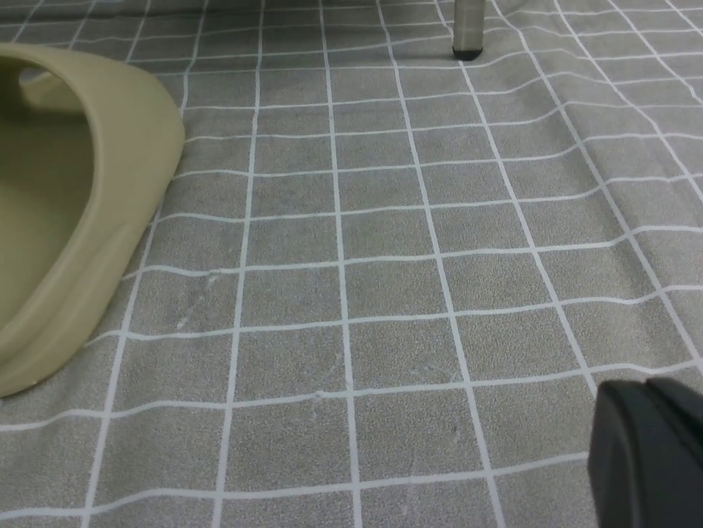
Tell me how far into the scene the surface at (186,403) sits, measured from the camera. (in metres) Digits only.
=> 0.268
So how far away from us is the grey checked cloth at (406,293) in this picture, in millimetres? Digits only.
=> 309
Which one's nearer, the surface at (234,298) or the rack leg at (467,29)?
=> surface at (234,298)
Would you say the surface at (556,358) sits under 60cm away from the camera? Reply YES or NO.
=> YES
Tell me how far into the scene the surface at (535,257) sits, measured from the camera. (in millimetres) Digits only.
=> 324
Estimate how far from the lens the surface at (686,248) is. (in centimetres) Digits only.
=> 32.1
